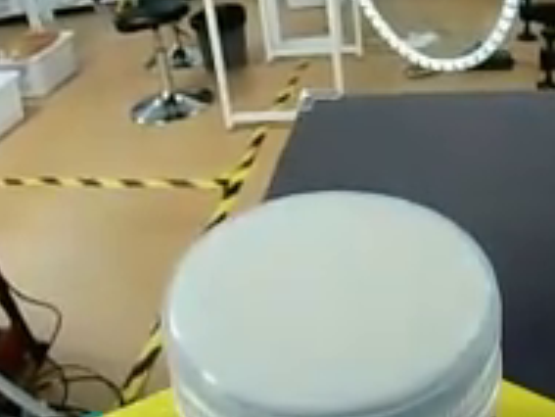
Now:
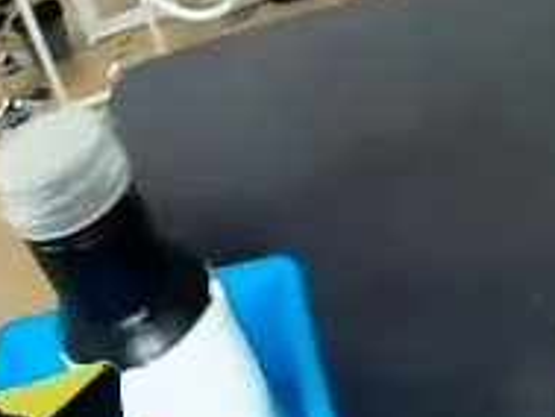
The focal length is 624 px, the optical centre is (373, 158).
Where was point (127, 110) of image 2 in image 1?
[308, 147]
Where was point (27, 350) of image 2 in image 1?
out of view
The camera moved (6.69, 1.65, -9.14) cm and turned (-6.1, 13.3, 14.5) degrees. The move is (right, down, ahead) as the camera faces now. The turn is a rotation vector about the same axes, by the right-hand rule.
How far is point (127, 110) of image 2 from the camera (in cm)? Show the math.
Same point in image 1: (308, 147)
Lens distortion: too large to triangulate
Depth ≈ 57.9 cm
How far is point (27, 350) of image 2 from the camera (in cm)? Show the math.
Same point in image 1: out of view, so can't triangulate
Depth ≈ 28.3 cm
